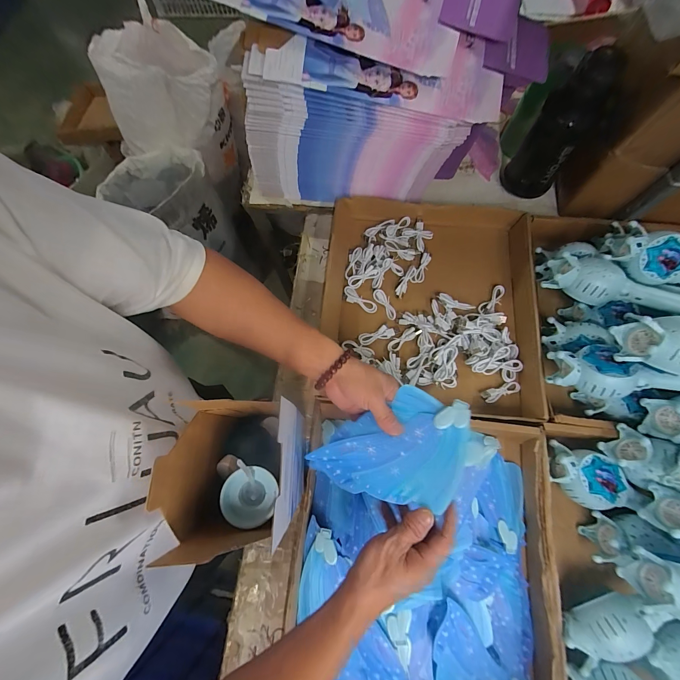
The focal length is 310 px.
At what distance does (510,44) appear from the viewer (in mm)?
444

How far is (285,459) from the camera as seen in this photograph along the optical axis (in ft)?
0.810

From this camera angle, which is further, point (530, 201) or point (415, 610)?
point (530, 201)

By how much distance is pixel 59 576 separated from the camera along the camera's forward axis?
17.2 centimetres

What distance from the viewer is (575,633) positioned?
39.4 centimetres

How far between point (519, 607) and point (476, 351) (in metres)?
0.373

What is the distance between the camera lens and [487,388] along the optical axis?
539 millimetres

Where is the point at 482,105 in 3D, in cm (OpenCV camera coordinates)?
(20.1, -32.9, 43.3)

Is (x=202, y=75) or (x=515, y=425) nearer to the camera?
(x=515, y=425)

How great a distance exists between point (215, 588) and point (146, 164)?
136.8 cm

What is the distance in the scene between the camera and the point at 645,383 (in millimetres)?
427

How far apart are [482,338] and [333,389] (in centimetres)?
31.5

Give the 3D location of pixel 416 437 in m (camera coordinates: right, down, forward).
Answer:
(0.091, 0.116, 0.363)

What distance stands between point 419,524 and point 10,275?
1.241 feet

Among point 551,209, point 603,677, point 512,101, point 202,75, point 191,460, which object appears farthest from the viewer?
point 202,75

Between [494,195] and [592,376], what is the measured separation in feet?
1.415

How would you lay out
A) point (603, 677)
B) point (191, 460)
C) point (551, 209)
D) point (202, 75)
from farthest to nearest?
1. point (202, 75)
2. point (551, 209)
3. point (603, 677)
4. point (191, 460)

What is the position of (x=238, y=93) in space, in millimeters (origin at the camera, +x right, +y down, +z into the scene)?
(-341, -827, 1037)

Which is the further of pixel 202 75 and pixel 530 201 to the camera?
pixel 202 75

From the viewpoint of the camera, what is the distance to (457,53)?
1.432 ft

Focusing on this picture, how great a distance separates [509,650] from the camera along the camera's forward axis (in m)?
0.420

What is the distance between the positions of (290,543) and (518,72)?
785mm

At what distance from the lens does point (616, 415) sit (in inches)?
18.81
